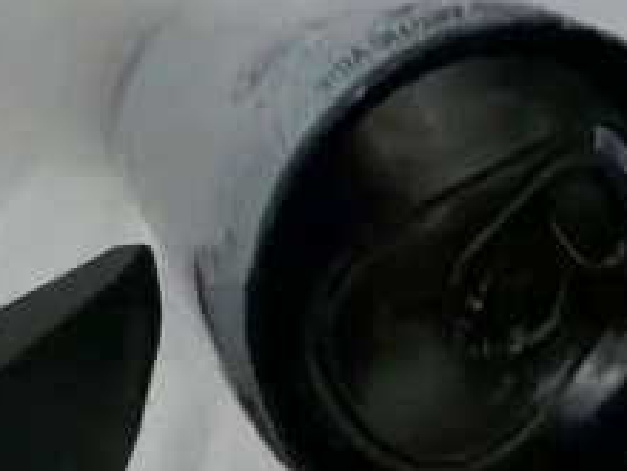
> Camera distance of the point at x=69, y=89? Roughly is fine.
About 23 centimetres
> If I'm looking through this camera, how far away is the point at x=27, y=421? Roughly is fine.
About 8 centimetres
> What's the camera's distance to the point at x=115, y=398? Roughly is fine.
About 10 centimetres
> From the camera, how far is the point at x=129, y=326? Roughly is fine.
About 10 centimetres
> What's the distance between the point at x=129, y=326 and the point at x=27, y=421? Roughly is fine.
About 2 centimetres
> What depth does the camera see the point at x=61, y=27 at? Roughly is fine.
About 22 centimetres
